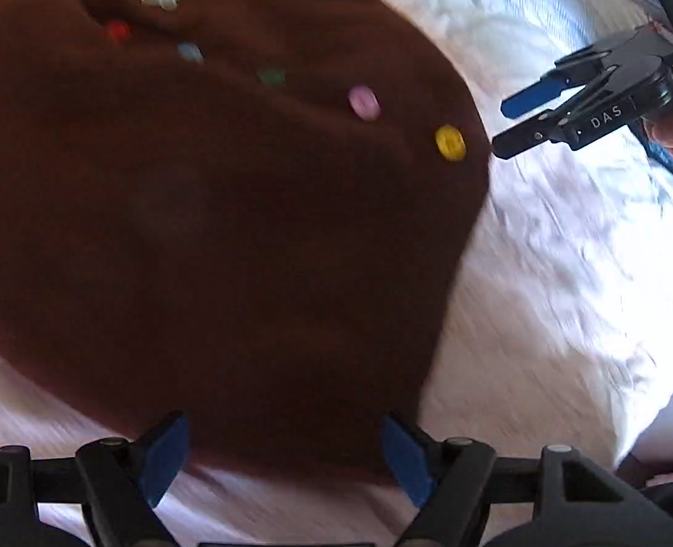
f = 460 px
So is the spot at pixel (153, 55) further from the camera than 0.1 metres, would you say? Answer in JSON. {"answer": true}
So is the spot at pixel (467, 294) further from the camera than 0.16 metres, would you say? Answer in JSON. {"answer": true}
So is the spot at pixel (417, 110) further from the camera than 0.2 metres, would you say? Answer in JSON. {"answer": true}
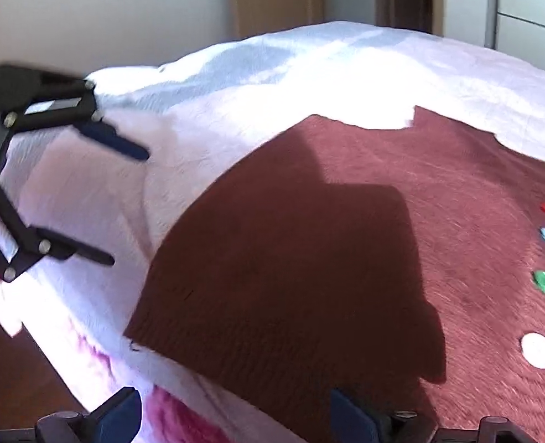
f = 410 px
So is the spot at pixel (382, 119) further from the camera than 0.38 metres, would you say? Answer in JSON. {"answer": true}
So is the spot at pixel (367, 425) further from the camera than 0.2 metres, would you say? Answer in JSON. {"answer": false}
So is the spot at pixel (226, 299) further from the camera than 0.17 metres, would you say? Answer in JSON. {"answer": true}
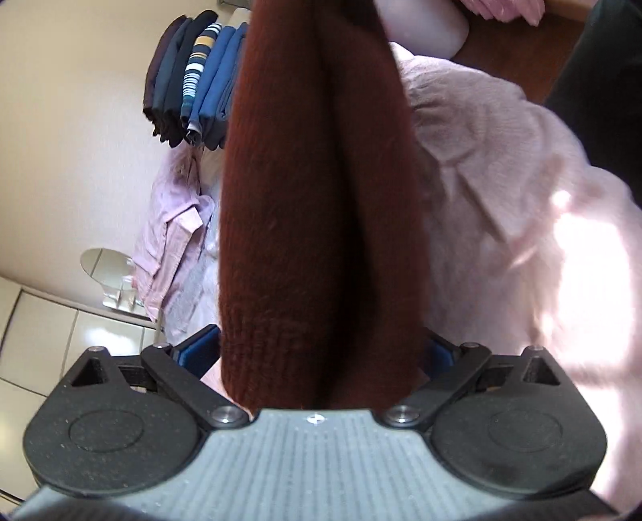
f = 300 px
So is the spot at pixel (154, 288) further from the camera than 3 metres, would you say? Answer in JSON. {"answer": false}
So is the spot at pixel (88, 329) further from the camera than 0.8 metres, would you say? Answer in JSON. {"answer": true}
So is the spot at pixel (433, 150) further from the camera than 0.3 metres, would you say? Answer in JSON. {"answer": false}
